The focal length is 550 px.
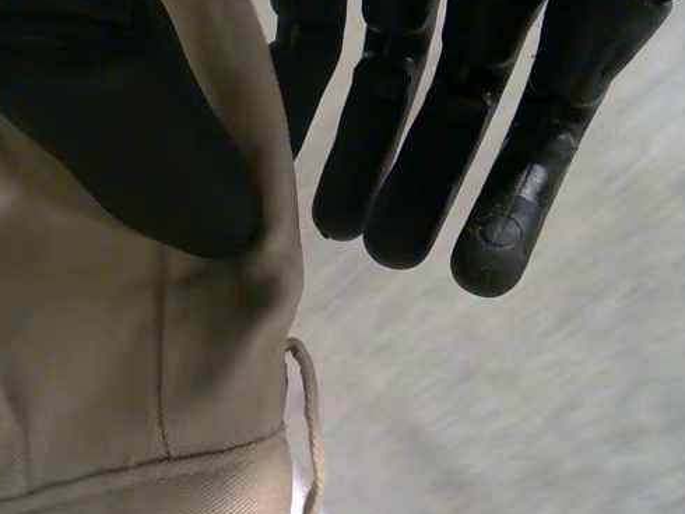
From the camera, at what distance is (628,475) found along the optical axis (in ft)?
1.92

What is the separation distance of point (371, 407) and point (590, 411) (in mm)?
245

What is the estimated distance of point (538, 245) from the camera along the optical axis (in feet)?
2.05

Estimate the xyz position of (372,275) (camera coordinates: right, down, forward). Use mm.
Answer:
(36, 24, 678)

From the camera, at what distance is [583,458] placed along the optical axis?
59.9 centimetres

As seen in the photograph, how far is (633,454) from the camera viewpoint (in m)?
0.59

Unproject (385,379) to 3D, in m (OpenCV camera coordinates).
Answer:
(0.051, 0.149, 0.667)

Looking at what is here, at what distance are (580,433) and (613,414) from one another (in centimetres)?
4.0

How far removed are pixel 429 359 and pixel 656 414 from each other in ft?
0.79

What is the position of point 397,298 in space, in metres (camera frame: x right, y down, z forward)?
(0.066, 0.050, 0.668)

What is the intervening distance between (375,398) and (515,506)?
19.7 centimetres

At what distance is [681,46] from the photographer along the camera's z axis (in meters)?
0.60

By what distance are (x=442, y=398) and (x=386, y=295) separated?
13.8cm

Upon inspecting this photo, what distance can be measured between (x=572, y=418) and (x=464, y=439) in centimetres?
12.0

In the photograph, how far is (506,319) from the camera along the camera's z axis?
630 millimetres

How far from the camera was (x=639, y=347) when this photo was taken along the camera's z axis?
23.25 inches

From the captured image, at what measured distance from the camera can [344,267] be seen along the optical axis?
689 mm

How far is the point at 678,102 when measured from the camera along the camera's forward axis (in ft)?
1.95
